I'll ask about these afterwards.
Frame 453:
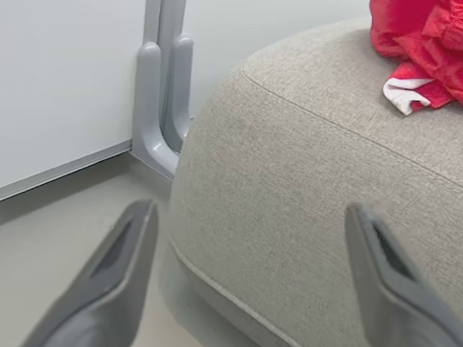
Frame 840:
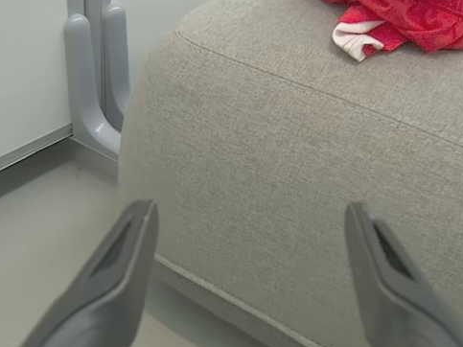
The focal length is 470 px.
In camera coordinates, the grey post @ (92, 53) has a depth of 67.3 centimetres.
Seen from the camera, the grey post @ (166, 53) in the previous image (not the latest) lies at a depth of 72.0 centimetres.
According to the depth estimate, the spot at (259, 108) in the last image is 35.2 centimetres from the camera.
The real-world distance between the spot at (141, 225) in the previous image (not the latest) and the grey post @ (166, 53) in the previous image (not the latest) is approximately 65.9 centimetres.
